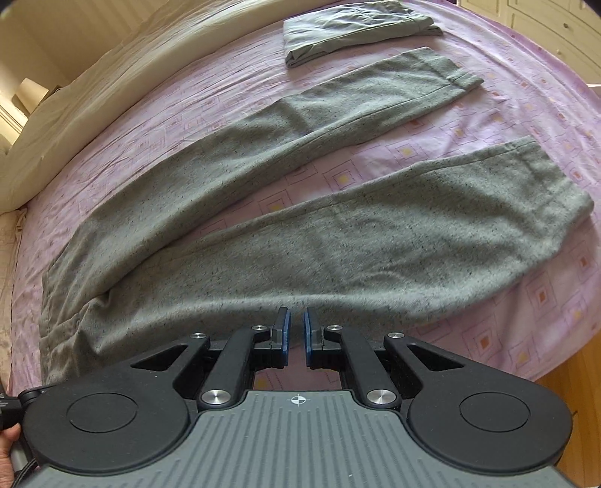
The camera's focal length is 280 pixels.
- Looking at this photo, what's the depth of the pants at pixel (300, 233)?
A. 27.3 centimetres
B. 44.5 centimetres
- A
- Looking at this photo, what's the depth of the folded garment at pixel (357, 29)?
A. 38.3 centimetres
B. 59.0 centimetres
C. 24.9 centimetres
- A
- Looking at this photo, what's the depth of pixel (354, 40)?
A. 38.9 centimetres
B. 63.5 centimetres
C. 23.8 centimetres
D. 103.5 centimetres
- A
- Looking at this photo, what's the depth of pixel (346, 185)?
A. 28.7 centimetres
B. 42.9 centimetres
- A
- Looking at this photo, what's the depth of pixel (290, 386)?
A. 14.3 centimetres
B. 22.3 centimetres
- B
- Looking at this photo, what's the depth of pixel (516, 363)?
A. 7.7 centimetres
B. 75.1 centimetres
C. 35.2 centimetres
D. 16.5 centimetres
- D
